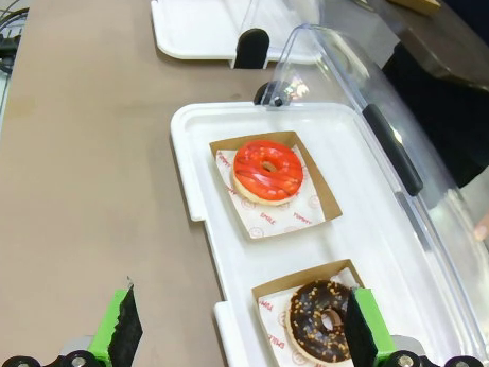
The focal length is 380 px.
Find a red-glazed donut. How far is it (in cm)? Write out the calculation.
Location: (267, 169)
Endpoints: (233, 164), (301, 181)
Size in pixels = √((301 - 233)² + (181 - 164)²) = 70 px
Real size ≈ 8.7 cm
Depth = focal length · real size / size in pixels = 380 · 8.7 / 70 = 47.2 cm
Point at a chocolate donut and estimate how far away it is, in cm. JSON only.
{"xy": [321, 298], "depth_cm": 39.1}
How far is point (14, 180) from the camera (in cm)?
43.0
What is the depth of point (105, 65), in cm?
57.6
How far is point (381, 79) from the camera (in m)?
0.386
